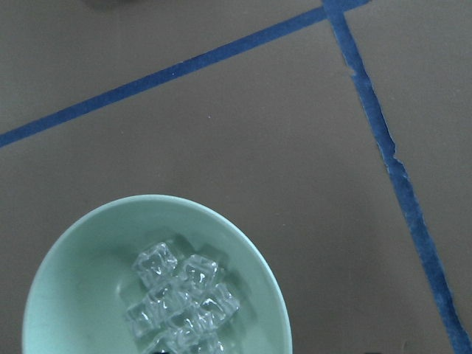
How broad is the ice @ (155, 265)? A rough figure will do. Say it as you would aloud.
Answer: Twenty-four millimetres
